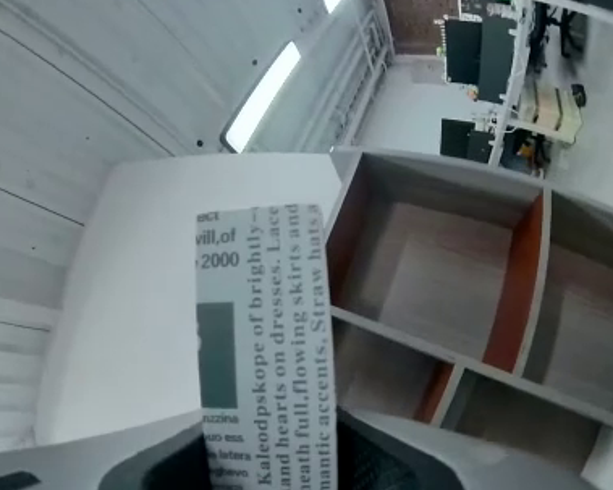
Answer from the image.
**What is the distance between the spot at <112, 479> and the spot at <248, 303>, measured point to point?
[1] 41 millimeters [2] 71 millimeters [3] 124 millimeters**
[2] 71 millimeters

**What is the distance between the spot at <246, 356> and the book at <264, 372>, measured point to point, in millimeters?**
9 millimeters

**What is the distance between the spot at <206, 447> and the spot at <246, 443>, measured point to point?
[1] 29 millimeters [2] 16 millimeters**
[2] 16 millimeters

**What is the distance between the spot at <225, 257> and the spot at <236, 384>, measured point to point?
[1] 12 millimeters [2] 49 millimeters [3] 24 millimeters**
[2] 49 millimeters

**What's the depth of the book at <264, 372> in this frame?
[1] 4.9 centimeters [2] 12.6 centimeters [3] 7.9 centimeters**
[3] 7.9 centimeters

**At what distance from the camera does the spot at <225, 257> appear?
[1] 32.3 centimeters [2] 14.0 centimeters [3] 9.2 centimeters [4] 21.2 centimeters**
[3] 9.2 centimeters

